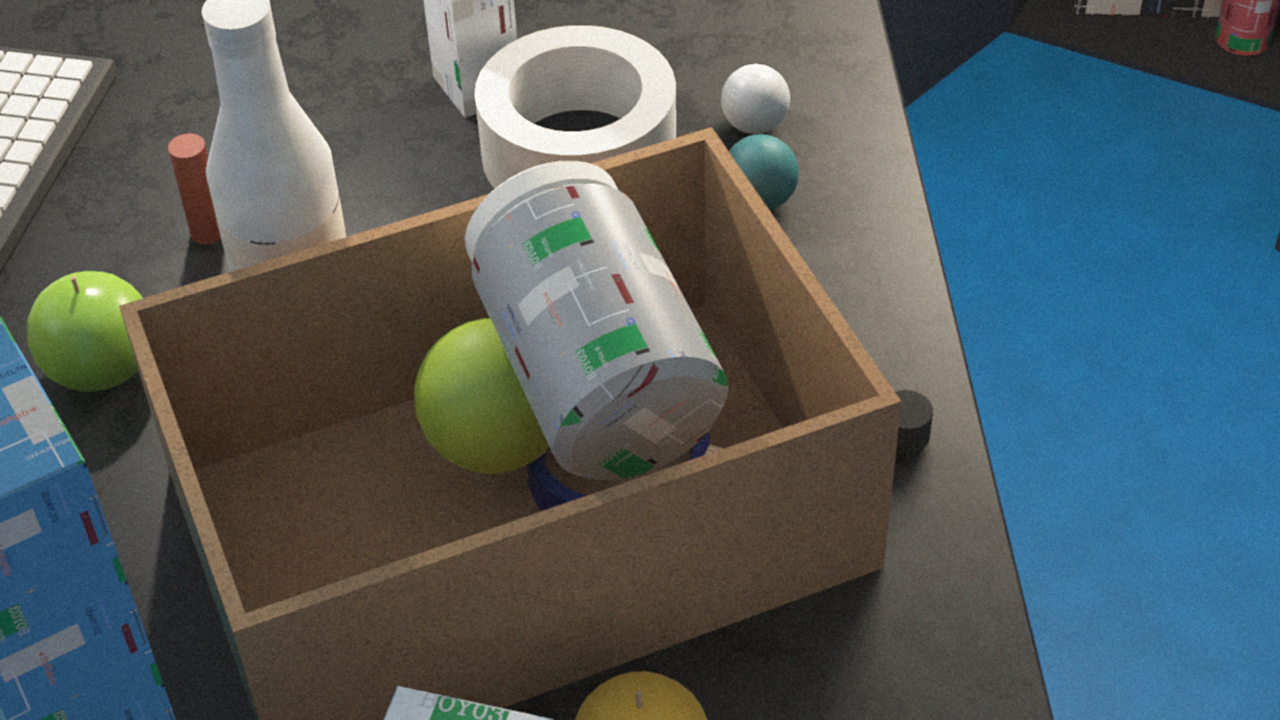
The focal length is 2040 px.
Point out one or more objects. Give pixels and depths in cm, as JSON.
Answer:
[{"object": "ball", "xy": [755, 99], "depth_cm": 116.2}, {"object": "cap", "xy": [913, 422], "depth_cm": 101.0}]

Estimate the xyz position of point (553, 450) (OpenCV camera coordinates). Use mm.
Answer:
(-37, 39, 879)

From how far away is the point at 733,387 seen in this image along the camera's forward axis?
3.451 feet

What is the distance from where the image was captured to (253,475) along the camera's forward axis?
1.020 metres

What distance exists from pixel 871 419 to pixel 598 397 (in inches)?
4.84

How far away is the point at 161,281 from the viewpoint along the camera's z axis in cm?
112.0

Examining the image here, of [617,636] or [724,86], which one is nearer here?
[617,636]

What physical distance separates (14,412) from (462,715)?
23.2 centimetres

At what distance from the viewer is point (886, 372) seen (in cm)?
106.0

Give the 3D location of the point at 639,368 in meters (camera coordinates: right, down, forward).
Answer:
(0.000, 0.004, 0.854)

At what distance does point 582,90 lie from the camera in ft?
3.933

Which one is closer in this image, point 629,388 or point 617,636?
point 629,388

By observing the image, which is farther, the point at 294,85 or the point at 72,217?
the point at 294,85

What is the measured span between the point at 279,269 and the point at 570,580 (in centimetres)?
20.9

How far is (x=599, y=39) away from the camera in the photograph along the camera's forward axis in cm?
117.8

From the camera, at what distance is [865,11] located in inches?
49.88

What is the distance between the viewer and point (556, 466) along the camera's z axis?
1.019 metres

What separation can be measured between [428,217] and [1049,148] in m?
1.509
